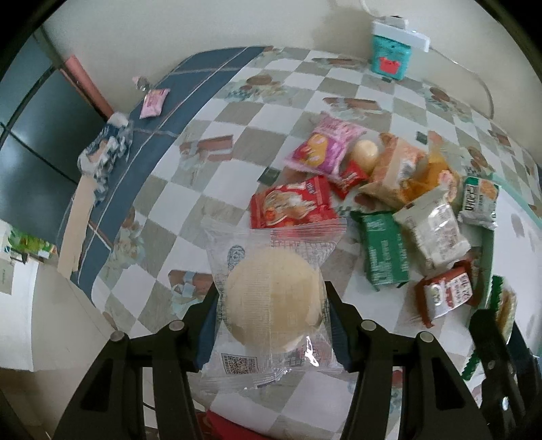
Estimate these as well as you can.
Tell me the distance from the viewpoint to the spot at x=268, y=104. The camera is 29.2 cm from the spot at x=268, y=104.
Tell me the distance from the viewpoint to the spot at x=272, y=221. The camera is 20.0 cm from the spot at x=272, y=221.
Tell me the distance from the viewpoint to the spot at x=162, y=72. The camera is 56.3 cm from the spot at x=162, y=72.
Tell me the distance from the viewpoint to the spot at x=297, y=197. The camera is 19.0 cm from the spot at x=297, y=197.
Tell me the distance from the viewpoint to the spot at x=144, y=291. The camera is 22.4 cm from the spot at x=144, y=291.
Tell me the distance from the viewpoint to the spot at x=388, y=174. The camera is 18.7 cm from the spot at x=388, y=174.
